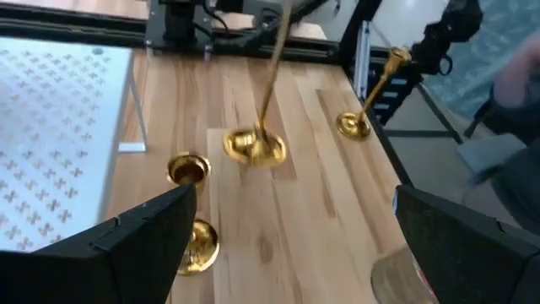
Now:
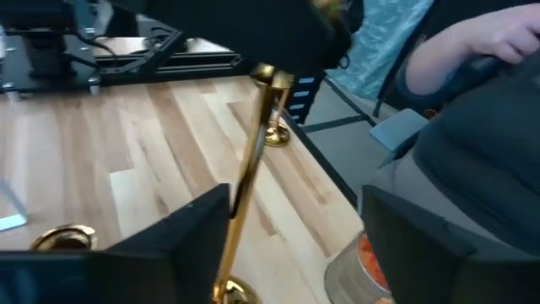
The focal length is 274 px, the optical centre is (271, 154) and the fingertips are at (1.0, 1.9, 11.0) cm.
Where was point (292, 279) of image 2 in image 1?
[341, 261]
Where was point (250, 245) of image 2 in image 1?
[310, 218]
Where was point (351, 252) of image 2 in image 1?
[405, 255]
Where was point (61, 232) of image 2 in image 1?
[189, 157]
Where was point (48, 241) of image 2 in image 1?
[180, 161]
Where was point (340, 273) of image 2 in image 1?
[389, 269]
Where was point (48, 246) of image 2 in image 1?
[179, 164]
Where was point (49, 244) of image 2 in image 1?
[180, 163]
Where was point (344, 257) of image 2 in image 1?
[397, 258]
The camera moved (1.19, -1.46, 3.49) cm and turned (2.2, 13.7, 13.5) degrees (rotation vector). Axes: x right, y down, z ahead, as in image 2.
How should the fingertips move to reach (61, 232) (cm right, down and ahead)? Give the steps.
In image 1: (189, 157)
Lens distortion: small
With the camera's turn undone = (189, 157) rotated by (-2.2, -13.7, -13.5) degrees = (116, 198)
Parallax in x = 116 − 61 = 55 px
Pixels from centre = 116 − 271 = -155 px
Depth = (focal length × move right − pixels from centre × move ahead) / parallax = (274 × 1.19 − (-155) × 3.49) / 55 = (326.06 − (-540.95)) / 55 = 867.01 / 55 = 15.8 cm
Right of the camera ≈ -12.3 cm
Down from the camera ≈ 4.5 cm
From the fingertips = (right, down, depth) − fingertips = (-12.3, 4.5, 15.8) − (1.0, 1.9, 11.0) = (-13.3, 2.6, 4.8) cm
Would closing now pinch that exact spot? no
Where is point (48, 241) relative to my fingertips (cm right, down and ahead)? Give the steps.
In image 1: (180, 161)
Lens distortion: small
With the camera's turn undone = (180, 161) rotated by (-2.2, -13.7, -13.5) degrees = (106, 205)
Parallax in x = 106 − 48 = 58 px
Pixels from centre = 106 − 271 = -165 px
Depth = (focal length × move right − pixels from centre × move ahead) / parallax = (274 × 1.19 − (-165) × 3.49) / 58 = (326.06 − (-575.85)) / 58 = 901.91 / 58 = 15.6 cm
Right of the camera ≈ -12.9 cm
Down from the camera ≈ 5.0 cm
From the fingertips = (right, down, depth) − fingertips = (-12.9, 5.0, 15.6) − (1.0, 1.9, 11.0) = (-13.9, 3.1, 4.6) cm
Would closing now pinch that exact spot? no
